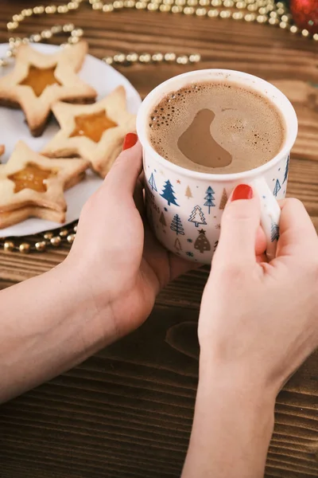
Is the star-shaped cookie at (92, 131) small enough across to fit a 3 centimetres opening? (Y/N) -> N
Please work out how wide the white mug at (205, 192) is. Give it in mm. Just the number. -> 75
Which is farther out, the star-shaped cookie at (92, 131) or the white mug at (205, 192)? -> star-shaped cookie
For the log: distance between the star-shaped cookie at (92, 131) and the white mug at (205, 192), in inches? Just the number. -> 7.1
